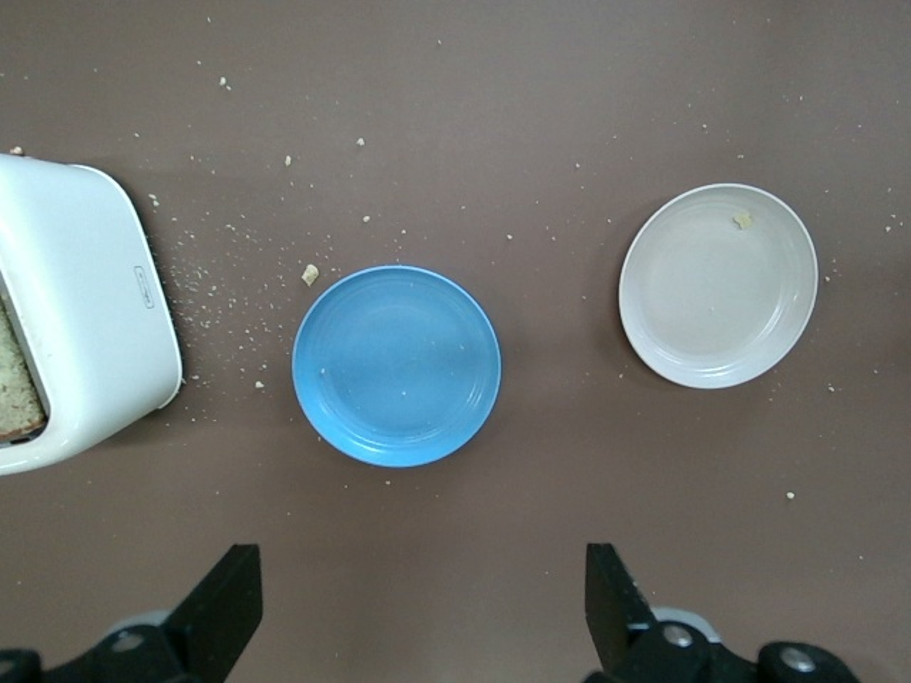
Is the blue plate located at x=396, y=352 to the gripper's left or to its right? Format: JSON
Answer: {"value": "left"}
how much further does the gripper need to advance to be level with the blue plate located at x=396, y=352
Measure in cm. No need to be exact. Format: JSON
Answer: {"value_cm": 38}
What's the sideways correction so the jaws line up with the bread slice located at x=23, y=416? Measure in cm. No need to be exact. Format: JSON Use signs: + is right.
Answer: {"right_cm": -28}
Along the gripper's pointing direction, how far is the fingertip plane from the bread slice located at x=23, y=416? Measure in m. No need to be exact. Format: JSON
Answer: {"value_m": 0.20}
